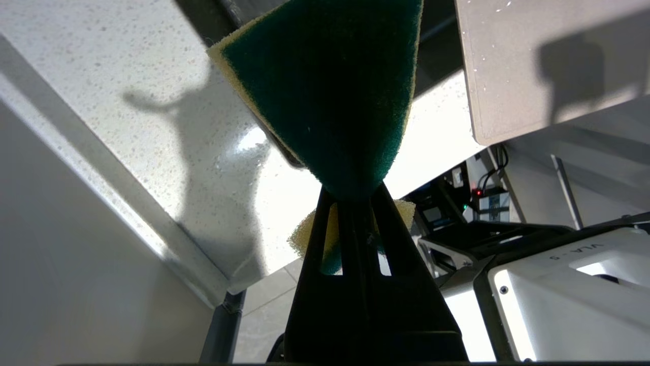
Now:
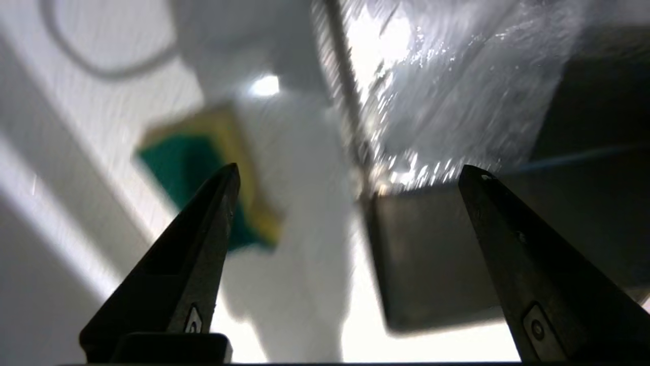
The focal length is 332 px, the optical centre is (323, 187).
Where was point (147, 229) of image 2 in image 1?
[77, 114]
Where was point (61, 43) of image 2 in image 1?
out of view
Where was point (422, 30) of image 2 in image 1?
out of view
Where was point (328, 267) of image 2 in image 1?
[209, 109]
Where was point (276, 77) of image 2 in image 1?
out of view
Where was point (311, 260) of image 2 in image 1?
[195, 106]
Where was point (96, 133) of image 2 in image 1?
[23, 48]
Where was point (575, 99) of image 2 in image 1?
out of view
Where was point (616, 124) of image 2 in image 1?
out of view
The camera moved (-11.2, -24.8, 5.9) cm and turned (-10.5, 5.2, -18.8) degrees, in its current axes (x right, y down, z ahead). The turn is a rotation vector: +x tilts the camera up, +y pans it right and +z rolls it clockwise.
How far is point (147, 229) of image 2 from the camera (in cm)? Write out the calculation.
Same point in image 1: (77, 114)
Lens distortion: small
Corrected for the turn = (77, 114) rotated by (10.5, -5.2, 18.8) degrees = (57, -57)
Parallax in y = -57 − 229 = -286 px
Pixels from centre = -57 − 187 = -244 px
Depth = (focal length × move down − pixels from centre × move ahead) ÷ parallax = (332 × (-24.8) − (-244) × 5.9) ÷ (-286) = (-8233.6 − (-1439.6)) ÷ (-286) = -6794 ÷ (-286) = 23.8 cm
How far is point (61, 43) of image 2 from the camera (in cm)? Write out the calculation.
Same point in image 1: out of view, so can't triangulate
Depth by eye ≈ 17.5 cm
